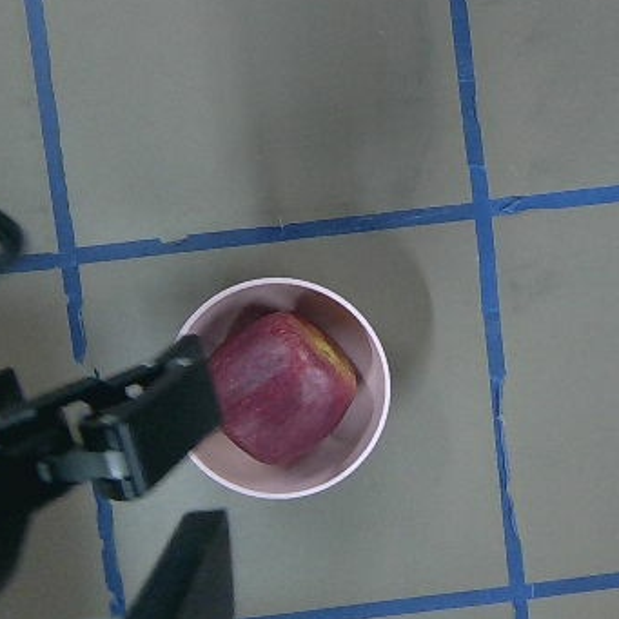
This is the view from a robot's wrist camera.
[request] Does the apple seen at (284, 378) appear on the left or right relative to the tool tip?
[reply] Left, judging by the image.
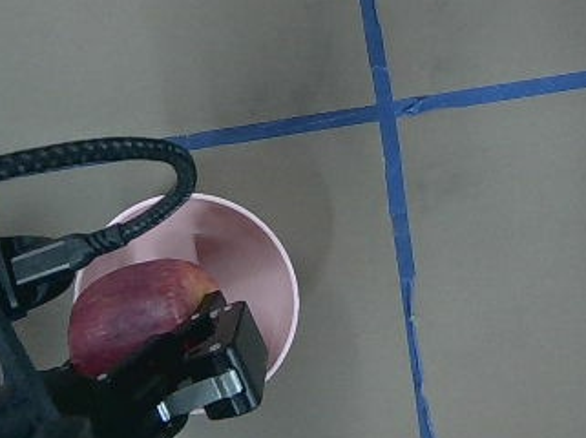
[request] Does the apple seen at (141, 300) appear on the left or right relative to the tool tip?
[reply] Left, judging by the image.
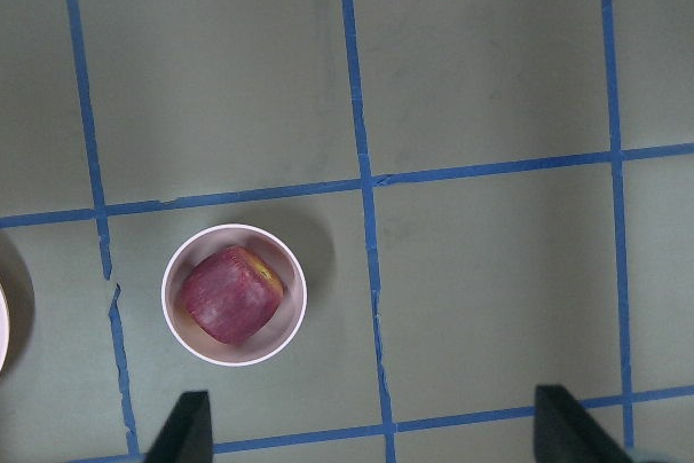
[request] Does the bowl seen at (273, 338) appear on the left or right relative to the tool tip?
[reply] Left, judging by the image.
